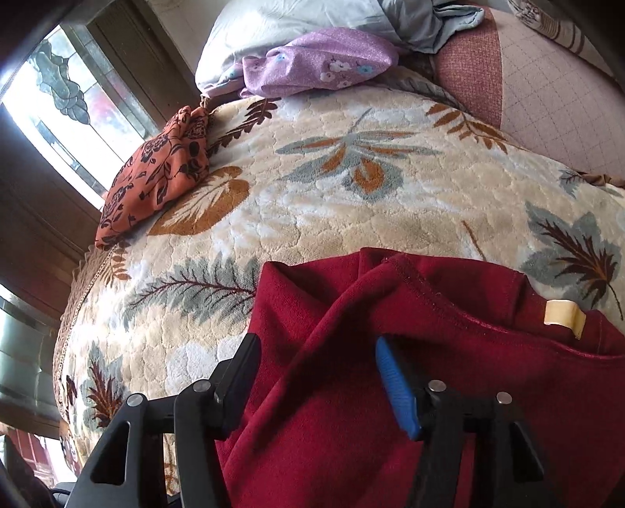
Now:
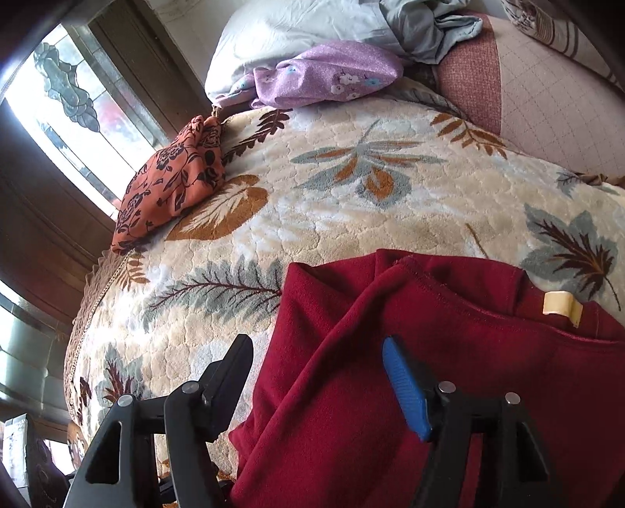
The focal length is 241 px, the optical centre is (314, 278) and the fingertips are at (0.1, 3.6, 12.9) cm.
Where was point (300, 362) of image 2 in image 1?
[276, 368]
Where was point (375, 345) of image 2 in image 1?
[356, 351]
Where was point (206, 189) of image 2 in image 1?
[188, 181]
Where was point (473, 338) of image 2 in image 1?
[468, 351]
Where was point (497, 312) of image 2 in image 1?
[494, 323]
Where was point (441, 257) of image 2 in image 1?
[433, 258]
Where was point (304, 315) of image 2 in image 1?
[278, 319]
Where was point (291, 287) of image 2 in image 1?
[265, 288]
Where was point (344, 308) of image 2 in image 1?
[320, 312]
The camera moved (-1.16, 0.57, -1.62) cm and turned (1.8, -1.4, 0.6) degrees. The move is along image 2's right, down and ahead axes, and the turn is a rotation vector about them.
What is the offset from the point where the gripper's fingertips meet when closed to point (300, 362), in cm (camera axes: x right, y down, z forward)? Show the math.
Match in image 1: (276, 368)
Lens distortion: too large to triangulate
Depth by eye ≈ 13.5 cm
Right of the camera ≈ -0.8 cm
Down from the camera ≈ 5.0 cm
Offset = (right, down, depth) - fingertips = (-0.8, 5.0, 13.5) - (0.1, 3.6, 12.9) = (-0.9, 1.4, 0.6) cm
Between the fingers? maybe
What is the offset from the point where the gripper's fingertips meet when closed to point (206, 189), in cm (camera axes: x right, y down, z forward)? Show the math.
Match in image 1: (188, 181)
Lens distortion: too large to triangulate
Depth by eye ≈ 28.4 cm
Right of the camera ≈ -14.4 cm
Down from the camera ≈ -11.9 cm
Offset = (right, down, depth) - fingertips = (-14.4, -11.9, 28.4) - (0.1, 3.6, 12.9) = (-14.5, -15.5, 15.5) cm
Between the fingers? no
